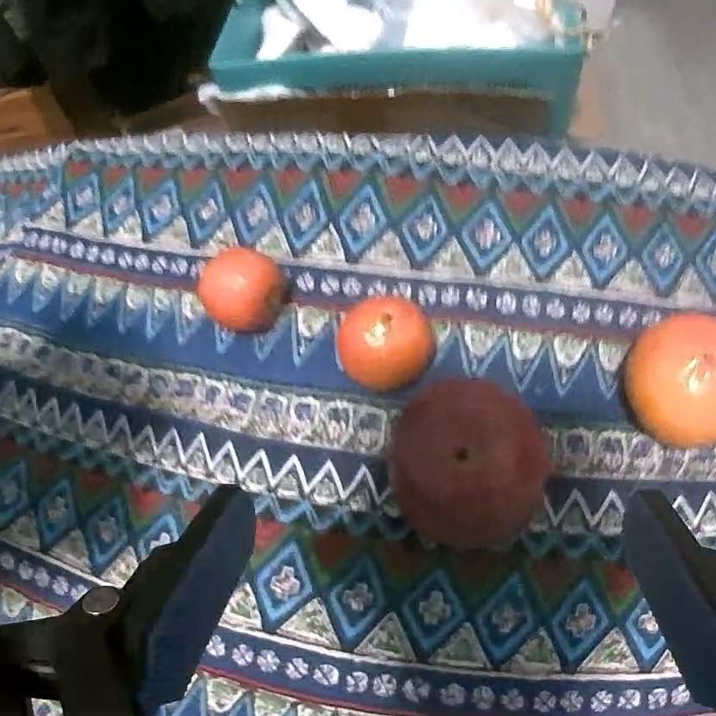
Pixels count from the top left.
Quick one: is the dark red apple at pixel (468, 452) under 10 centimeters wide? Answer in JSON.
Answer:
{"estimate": true}
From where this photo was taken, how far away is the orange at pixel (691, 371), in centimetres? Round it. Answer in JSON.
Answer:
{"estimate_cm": 22}
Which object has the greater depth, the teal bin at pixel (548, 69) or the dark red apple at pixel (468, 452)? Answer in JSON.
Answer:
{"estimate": "teal bin"}
